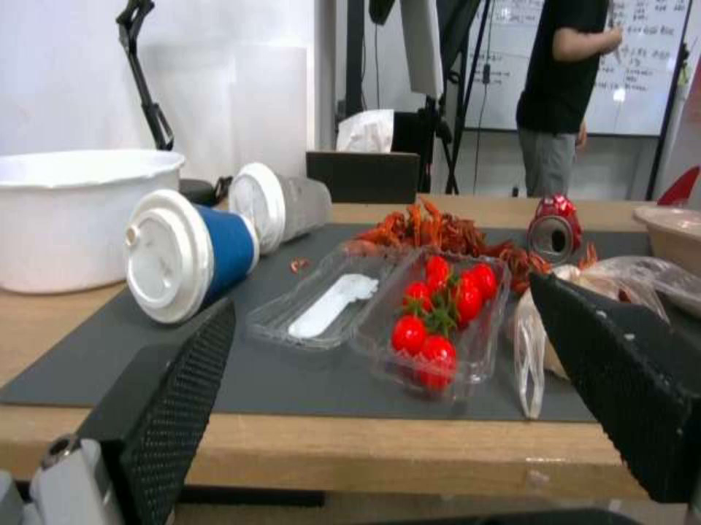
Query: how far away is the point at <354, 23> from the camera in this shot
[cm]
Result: about 88.4 cm
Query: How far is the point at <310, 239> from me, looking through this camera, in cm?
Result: about 52.9 cm
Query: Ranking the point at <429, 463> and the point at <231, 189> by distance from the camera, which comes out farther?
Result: the point at <231, 189>
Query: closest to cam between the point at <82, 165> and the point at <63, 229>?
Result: the point at <63, 229>
